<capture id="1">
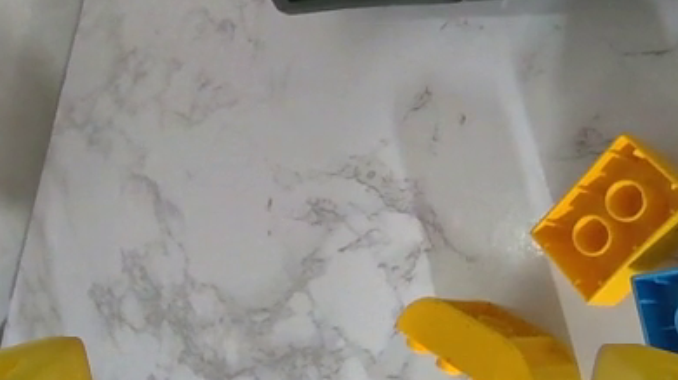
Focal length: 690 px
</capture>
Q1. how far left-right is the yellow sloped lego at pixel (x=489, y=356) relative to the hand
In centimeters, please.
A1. I'd say 4.9 cm to the right.

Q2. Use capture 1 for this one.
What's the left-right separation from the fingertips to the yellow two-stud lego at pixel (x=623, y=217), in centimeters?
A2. That's 8.9 cm to the right.

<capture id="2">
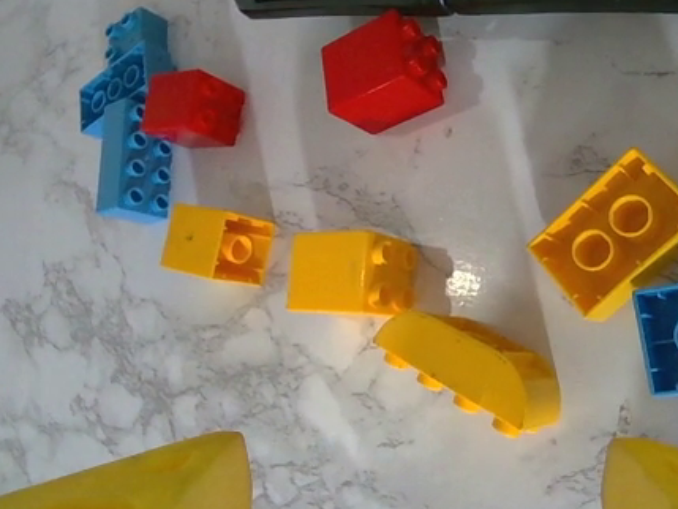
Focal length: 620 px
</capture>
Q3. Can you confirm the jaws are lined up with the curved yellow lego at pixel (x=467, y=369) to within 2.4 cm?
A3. no

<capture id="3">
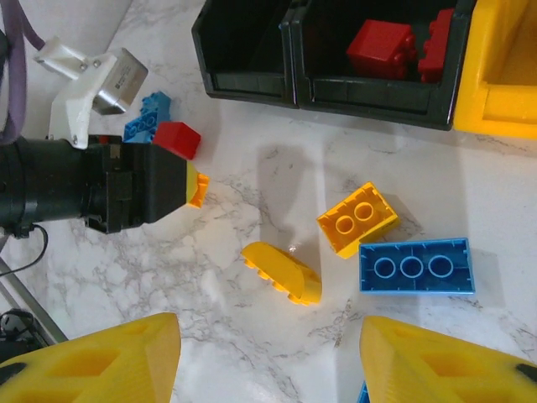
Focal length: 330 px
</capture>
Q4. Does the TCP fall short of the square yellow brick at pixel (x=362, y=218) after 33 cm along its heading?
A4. no

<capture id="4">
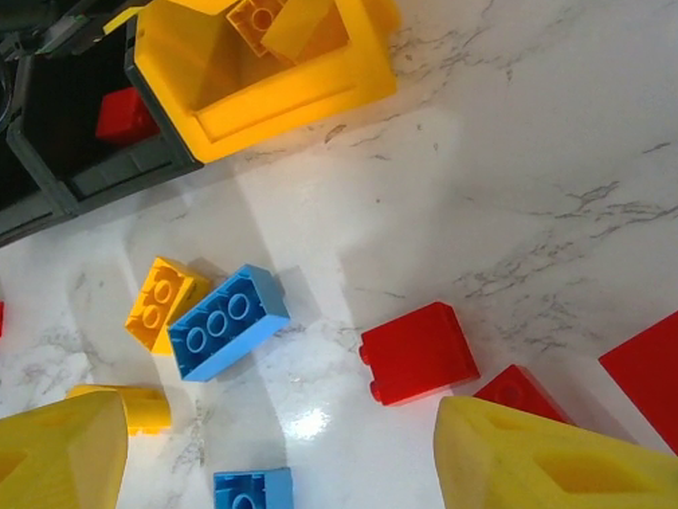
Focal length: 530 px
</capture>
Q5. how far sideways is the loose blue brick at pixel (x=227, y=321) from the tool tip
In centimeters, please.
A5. My estimate is 2.8 cm to the left.

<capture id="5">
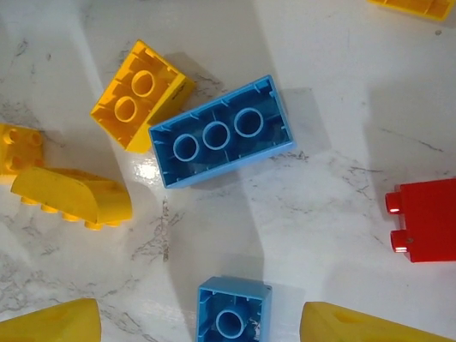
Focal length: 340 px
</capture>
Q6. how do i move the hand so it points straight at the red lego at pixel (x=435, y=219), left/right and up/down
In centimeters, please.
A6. Just 9.0 cm to the right and 0.7 cm up.

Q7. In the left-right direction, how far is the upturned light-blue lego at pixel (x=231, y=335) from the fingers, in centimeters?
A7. For the upturned light-blue lego at pixel (x=231, y=335): 1.4 cm to the right.

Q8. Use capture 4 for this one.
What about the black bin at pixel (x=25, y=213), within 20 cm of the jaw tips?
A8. no

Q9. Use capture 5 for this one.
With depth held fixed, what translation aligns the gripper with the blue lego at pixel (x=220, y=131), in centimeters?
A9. That's 0.9 cm to the right and 2.9 cm up.

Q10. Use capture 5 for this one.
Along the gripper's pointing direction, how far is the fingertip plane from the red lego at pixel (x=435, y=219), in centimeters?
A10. Around 4.4 cm forward.

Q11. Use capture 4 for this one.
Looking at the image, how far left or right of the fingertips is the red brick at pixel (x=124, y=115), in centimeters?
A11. Something like 10.6 cm to the left.

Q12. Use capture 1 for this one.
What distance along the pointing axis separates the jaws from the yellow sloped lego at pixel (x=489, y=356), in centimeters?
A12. 10.5 cm from the fingertips.

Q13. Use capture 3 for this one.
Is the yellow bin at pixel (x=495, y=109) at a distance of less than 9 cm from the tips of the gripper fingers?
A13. no

